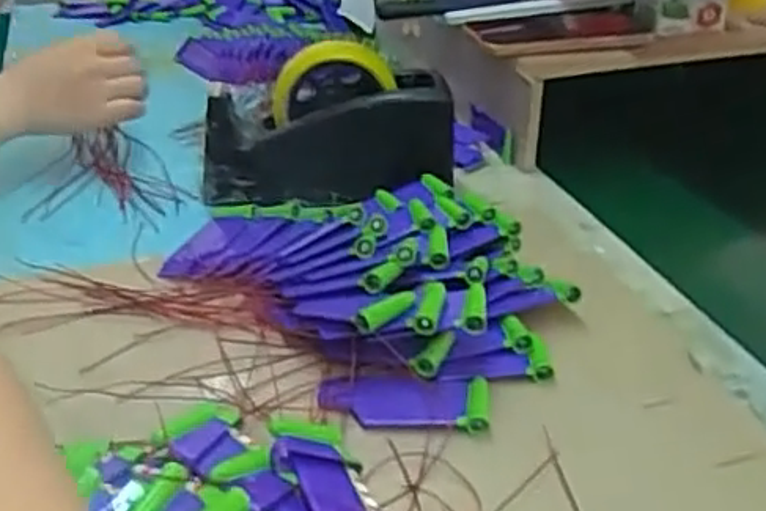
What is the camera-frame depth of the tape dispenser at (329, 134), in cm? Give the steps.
Edge pixels: (204, 122), (454, 122)
Actual size across the view ≈ 18.4 cm
Apparent size = 454 - 204 = 250 px
Focal length ≈ 890 px
Distance = focal length · actual size / apparent size = 890 · 18.4 / 250 = 65.5 cm
